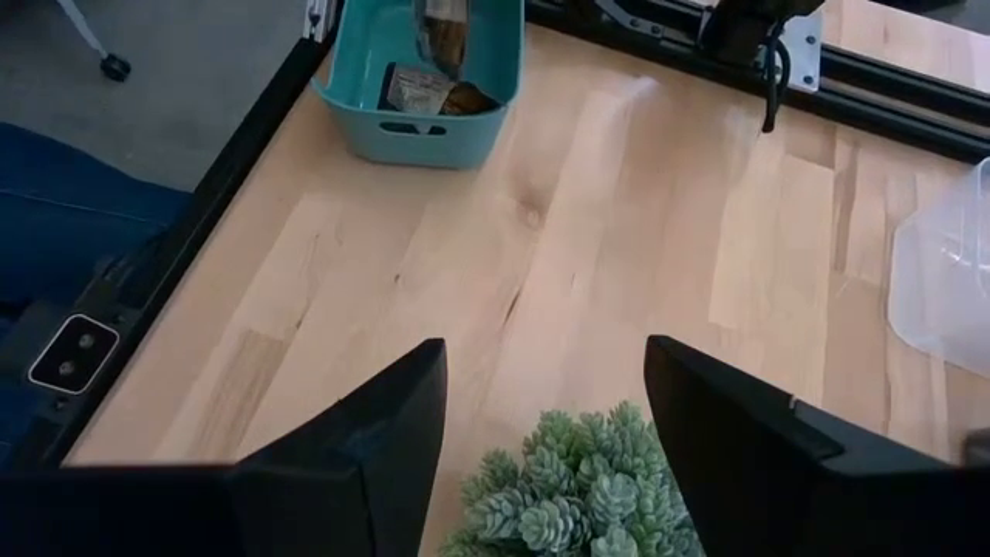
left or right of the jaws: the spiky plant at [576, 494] right
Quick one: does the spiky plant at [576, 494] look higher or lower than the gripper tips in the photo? lower
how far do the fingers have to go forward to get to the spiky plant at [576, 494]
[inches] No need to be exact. 3
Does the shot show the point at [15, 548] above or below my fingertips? below
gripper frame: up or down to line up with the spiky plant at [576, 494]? down
